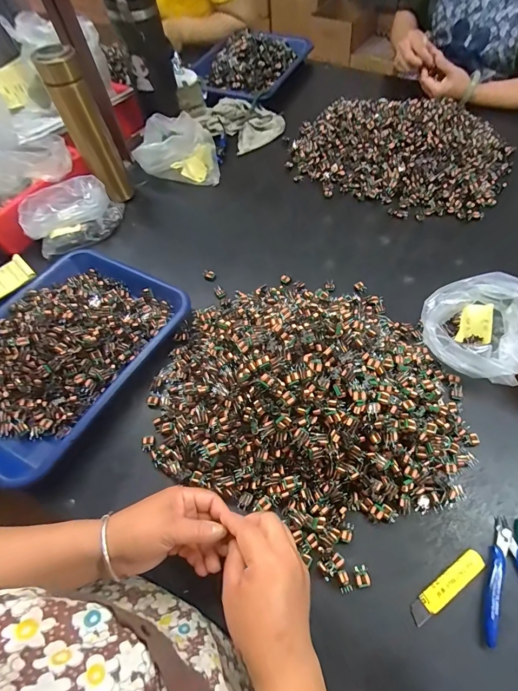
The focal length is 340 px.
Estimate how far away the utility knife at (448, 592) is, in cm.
36.4
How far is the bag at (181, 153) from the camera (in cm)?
71.9
